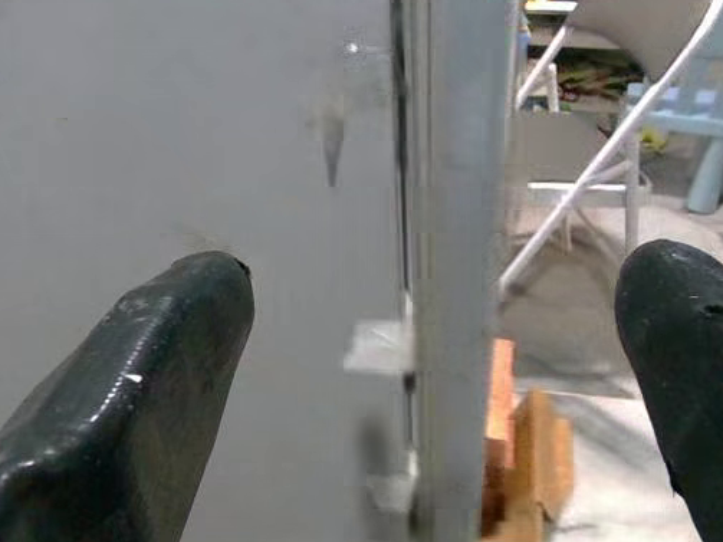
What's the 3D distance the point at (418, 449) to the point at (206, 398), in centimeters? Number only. 25.9
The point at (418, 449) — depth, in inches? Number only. 12.7
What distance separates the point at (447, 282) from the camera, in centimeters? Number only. 26.4
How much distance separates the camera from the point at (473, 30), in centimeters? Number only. 20.2
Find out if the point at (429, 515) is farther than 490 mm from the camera Nope.
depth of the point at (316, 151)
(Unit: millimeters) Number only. 223
